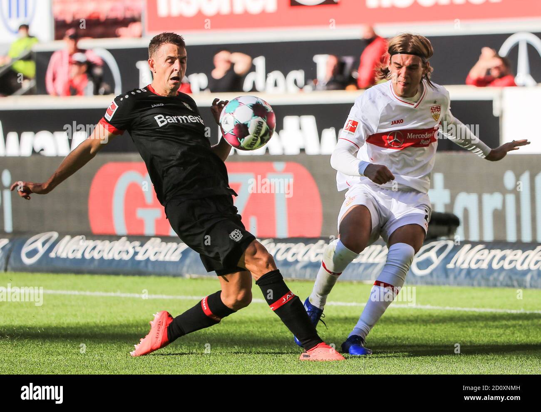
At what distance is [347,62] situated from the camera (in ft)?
44.8

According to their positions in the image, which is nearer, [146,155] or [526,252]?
[146,155]

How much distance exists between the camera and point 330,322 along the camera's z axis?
7.77m

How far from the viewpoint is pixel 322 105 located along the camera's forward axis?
13.3 metres

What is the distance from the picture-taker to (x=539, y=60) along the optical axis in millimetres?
12812

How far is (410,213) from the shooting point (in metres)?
5.87

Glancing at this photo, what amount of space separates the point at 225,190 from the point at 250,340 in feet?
5.15

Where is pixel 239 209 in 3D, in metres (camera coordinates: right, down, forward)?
(-0.44, 0.04, 11.98)

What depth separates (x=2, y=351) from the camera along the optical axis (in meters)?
6.00

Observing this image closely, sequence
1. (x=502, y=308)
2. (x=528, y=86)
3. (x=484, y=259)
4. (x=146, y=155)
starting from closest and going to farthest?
1. (x=146, y=155)
2. (x=502, y=308)
3. (x=484, y=259)
4. (x=528, y=86)

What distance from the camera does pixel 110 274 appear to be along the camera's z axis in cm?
1193

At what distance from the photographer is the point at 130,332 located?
699 cm

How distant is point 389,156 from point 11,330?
349 cm

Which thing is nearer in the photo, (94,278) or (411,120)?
(411,120)

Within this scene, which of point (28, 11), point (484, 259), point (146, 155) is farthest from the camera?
point (28, 11)

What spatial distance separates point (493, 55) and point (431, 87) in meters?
7.52

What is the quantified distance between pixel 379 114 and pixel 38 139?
10.2 metres

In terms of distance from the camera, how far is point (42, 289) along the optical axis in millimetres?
10438

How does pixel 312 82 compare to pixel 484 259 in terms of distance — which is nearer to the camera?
pixel 484 259

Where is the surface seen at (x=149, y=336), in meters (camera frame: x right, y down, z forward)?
(-0.82, 0.88, 5.75)

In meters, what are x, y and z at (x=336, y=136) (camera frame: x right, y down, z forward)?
(1.03, -1.08, 13.21)

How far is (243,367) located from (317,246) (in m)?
5.99

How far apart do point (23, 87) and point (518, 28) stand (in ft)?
28.8
